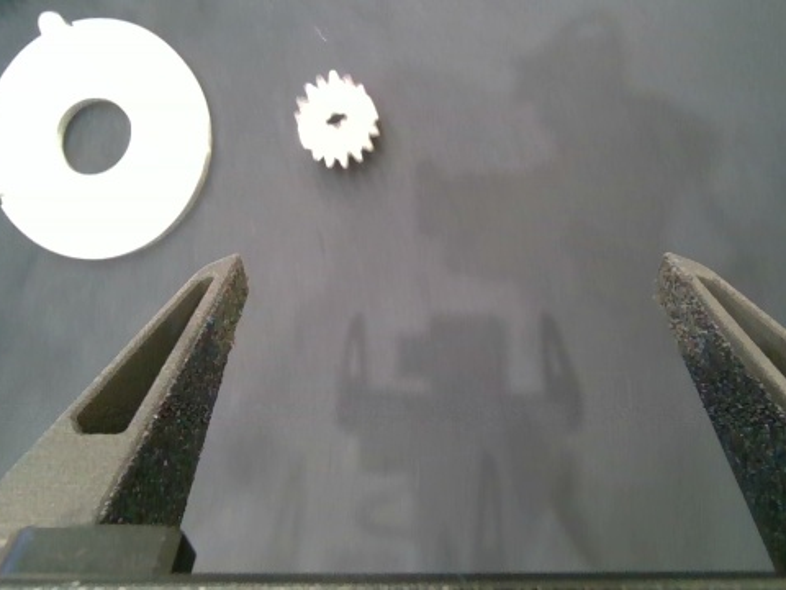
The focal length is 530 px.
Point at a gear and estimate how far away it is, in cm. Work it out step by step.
Location: (338, 120)
Edges: (316, 81), (355, 159)
Size in pixels = sqrt((355 - 316)**2 + (159 - 81)**2) = 87 px
True size ~ 4.8 cm
Distance = focal length * true size / size in pixels = 530 * 4.8 / 87 = 29.2 cm
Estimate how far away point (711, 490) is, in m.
0.28
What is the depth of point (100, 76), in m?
0.31
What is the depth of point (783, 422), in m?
0.08
